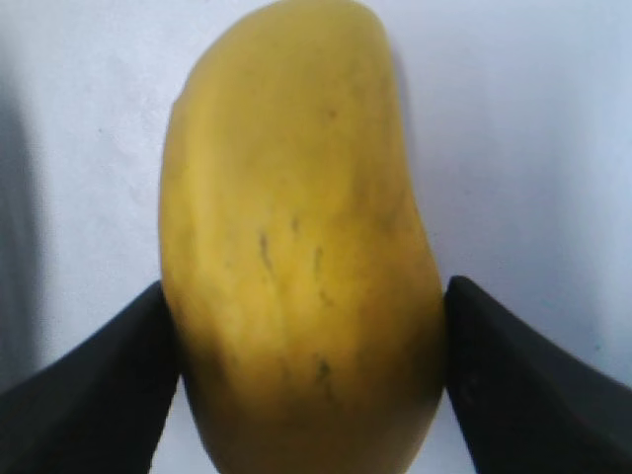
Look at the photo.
**Question:** The mango @ column 301, row 248 and the spot at column 178, row 52: how much farther off is the second one? Measure in centimeters. Say it as you would aloud.
**Answer:** four centimetres

**Question:** Is the camera closer to the spot at column 582, row 416 than to the spot at column 527, row 55?
**Answer:** yes

**Question:** I want the one farther from the camera, the spot at column 308, row 284 or the spot at column 457, row 166.
**Answer:** the spot at column 457, row 166

**Question:** What's the distance from my viewpoint to the spot at column 61, row 19? Measure in centimeters. Say it as you would aloud.
**Answer:** twelve centimetres

**Question:** what is distance of the spot at column 37, row 36 to the camera
Measure in centimeters. Say it as you would aloud.
**Answer:** twelve centimetres

